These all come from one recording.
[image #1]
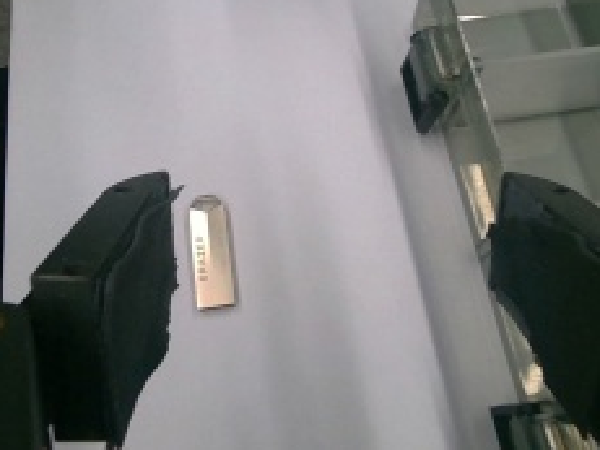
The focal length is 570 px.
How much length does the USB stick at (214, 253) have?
approximately 3.8cm

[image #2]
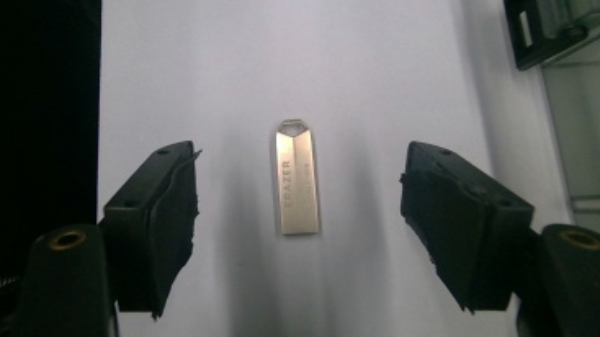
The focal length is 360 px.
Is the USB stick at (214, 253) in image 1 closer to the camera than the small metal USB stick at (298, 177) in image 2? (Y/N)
N

